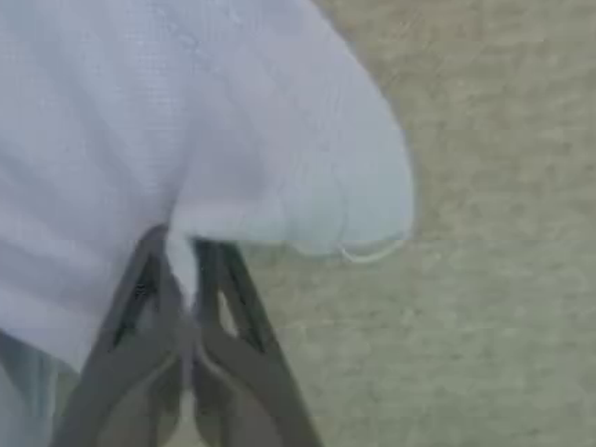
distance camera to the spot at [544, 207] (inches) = 4.4
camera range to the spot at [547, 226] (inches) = 4.5
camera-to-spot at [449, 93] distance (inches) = 4.3
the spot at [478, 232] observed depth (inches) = 4.5
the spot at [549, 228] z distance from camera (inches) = 4.5
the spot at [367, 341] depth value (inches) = 4.4
